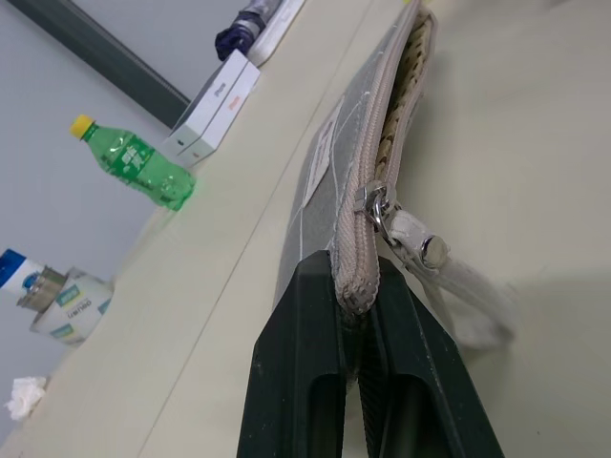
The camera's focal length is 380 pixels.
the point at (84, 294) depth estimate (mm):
480
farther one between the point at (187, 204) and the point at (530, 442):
point at (187, 204)
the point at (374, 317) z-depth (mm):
67
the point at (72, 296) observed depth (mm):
471
